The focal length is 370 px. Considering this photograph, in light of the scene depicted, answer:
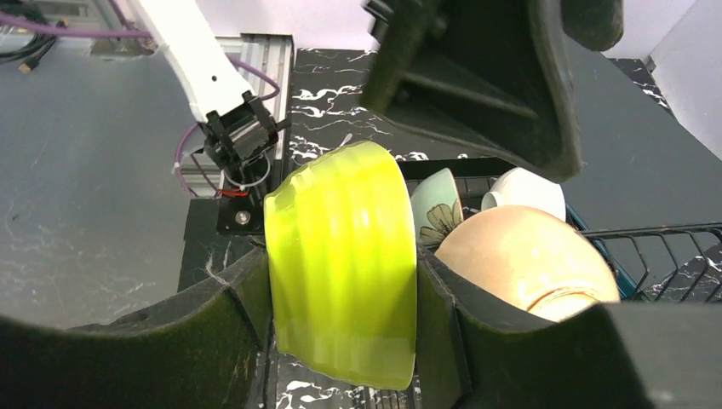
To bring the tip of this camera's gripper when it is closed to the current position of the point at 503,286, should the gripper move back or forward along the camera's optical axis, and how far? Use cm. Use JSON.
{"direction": "forward", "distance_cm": 4.2}

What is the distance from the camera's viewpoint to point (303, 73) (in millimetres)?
661

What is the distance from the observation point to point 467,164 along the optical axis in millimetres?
573

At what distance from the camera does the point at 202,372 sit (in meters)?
0.077

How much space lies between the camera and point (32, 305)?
1.458 ft

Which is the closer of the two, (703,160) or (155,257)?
(155,257)

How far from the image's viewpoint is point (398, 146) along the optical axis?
595mm

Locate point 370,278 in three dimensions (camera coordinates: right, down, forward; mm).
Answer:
(3, 23, 122)

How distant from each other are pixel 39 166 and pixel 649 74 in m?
1.086

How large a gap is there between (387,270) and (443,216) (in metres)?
0.303

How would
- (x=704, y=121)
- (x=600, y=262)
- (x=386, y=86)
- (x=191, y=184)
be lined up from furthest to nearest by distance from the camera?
(x=704, y=121)
(x=191, y=184)
(x=600, y=262)
(x=386, y=86)

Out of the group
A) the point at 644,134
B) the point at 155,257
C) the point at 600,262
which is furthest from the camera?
the point at 644,134

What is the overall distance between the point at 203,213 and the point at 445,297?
491 mm

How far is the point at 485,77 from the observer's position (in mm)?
119

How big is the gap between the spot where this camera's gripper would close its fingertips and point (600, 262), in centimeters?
14.9

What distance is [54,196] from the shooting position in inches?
20.26

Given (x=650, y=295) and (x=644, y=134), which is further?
(x=644, y=134)

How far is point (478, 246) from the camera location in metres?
0.210

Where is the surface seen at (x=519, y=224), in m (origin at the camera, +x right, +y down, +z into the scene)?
(0.092, 0.009, 0.213)

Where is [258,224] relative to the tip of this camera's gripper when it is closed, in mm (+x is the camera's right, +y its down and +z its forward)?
(-134, 5, 358)

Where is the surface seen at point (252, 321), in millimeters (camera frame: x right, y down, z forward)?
(-33, 34, 111)

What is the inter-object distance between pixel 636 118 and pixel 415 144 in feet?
1.221

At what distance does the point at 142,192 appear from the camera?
1.723 feet

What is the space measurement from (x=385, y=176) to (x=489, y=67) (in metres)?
0.048

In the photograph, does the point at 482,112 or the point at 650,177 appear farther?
the point at 650,177

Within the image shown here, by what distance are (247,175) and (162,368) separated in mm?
460

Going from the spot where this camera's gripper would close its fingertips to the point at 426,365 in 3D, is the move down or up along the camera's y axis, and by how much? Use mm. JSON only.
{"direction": "down", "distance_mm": 30}
